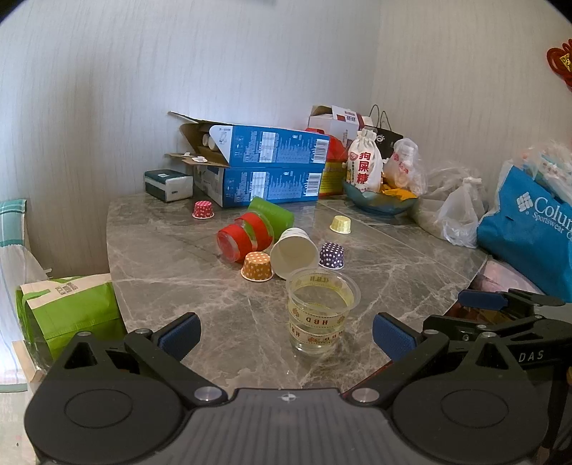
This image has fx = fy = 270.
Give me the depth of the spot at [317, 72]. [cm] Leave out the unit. 89
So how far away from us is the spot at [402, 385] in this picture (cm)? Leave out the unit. 6
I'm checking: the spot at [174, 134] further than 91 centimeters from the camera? no
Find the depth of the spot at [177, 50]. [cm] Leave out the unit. 57
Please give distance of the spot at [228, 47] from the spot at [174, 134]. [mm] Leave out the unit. 342
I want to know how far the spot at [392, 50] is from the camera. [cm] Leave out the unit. 93
